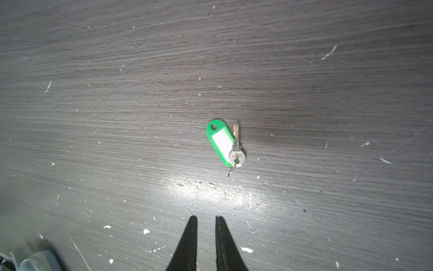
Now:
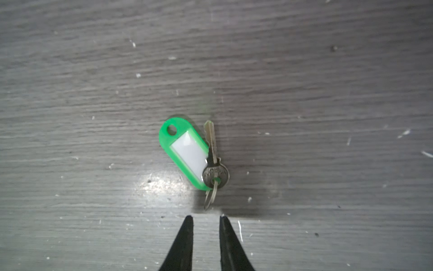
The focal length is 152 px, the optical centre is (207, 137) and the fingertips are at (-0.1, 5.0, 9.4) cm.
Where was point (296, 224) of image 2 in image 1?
[289, 200]
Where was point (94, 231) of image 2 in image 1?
[156, 186]
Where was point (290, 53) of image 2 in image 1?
[287, 89]
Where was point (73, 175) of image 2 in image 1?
[152, 148]
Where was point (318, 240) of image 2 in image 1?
[306, 215]
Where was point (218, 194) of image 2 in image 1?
[237, 171]
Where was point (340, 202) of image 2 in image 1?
[321, 188]
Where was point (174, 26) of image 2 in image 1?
[223, 70]
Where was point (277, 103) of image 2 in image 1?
[278, 116]
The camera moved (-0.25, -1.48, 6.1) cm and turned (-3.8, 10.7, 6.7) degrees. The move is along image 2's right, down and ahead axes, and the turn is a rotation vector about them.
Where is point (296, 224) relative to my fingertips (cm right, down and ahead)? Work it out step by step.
In image 1: (289, 200)
Lens distortion: small
Corrected for the turn = (289, 200) rotated by (3.8, -10.7, -6.7) degrees = (259, 177)
Parallax in y = 177 − 224 = -47 px
Pixels from centre = 177 − 137 = 40 px
Depth = (focal length × move down − pixels from centre × move ahead) / parallax = (152 × (-1.48) − 40 × 6.1) / (-47) = (-224.96 − 244) / (-47) = -468.96 / (-47) = 10.0 cm
Right of the camera ≈ 5.9 cm
Down from the camera ≈ 5.4 cm
Offset = (right, down, depth) − fingertips = (5.9, 5.4, 10.0) − (-0.1, 5.0, 9.4) = (6.0, 0.4, 0.6) cm
Would the fingertips close on that exact spot? no
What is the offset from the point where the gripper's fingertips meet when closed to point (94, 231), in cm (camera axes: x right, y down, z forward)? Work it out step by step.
In image 1: (156, 186)
Lens distortion: small
Corrected for the turn = (156, 186) rotated by (3.8, -10.7, -6.7) degrees = (130, 186)
Parallax in y = 186 − 231 = -45 px
Pixels from centre = 186 − 137 = 49 px
Depth = (focal length × move down − pixels from centre × move ahead) / parallax = (152 × (-1.48) − 49 × 6.1) / (-45) = (-224.96 − 298.9) / (-45) = -523.86 / (-45) = 11.6 cm
Right of the camera ≈ -8.6 cm
Down from the camera ≈ 6.7 cm
Offset = (right, down, depth) − fingertips = (-8.6, 6.7, 11.6) − (-0.1, 5.0, 9.4) = (-8.5, 1.7, 2.2) cm
Would the fingertips close on that exact spot? no
